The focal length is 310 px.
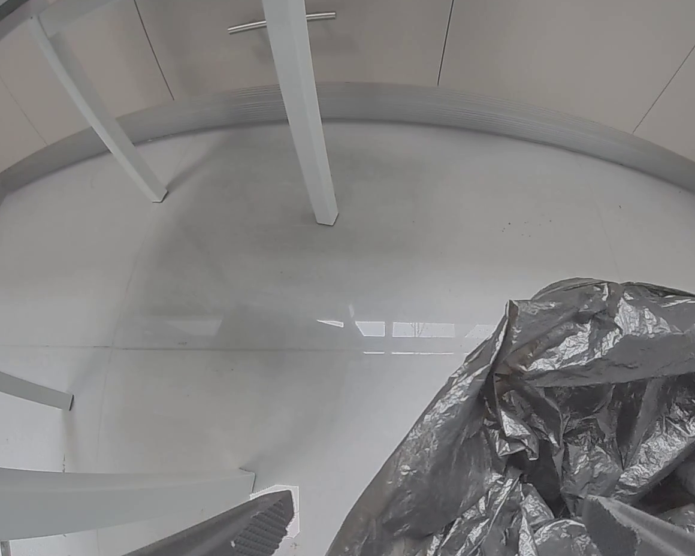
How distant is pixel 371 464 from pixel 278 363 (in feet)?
0.541

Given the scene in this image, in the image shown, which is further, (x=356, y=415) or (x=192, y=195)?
(x=192, y=195)

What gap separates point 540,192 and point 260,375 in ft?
1.782

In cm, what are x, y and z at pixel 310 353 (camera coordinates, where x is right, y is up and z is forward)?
(-4.7, -9.0, 38.1)

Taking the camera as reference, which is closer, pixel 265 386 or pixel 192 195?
pixel 265 386

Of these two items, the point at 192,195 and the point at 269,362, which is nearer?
the point at 269,362

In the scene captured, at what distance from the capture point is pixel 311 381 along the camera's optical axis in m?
0.363

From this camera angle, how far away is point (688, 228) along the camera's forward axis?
43.8 cm

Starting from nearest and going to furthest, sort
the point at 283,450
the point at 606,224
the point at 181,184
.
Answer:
the point at 283,450 < the point at 606,224 < the point at 181,184

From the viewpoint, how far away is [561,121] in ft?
1.585

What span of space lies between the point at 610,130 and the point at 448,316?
50.5cm

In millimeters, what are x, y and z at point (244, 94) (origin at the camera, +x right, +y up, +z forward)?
(-204, 345, 568)

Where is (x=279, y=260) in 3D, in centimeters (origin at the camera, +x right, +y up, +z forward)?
(-9.7, 2.5, 45.7)

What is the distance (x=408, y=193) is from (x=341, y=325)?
0.246 metres

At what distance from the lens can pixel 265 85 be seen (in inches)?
20.47

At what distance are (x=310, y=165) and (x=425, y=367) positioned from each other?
28.1cm

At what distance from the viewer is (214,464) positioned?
1.064ft

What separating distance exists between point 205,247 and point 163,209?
0.145 m

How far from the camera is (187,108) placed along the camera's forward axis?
598mm

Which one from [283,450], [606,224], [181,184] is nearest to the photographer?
[283,450]

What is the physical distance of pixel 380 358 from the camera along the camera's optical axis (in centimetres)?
36.7

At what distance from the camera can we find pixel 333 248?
458 mm

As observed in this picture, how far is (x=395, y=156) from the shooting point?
550mm
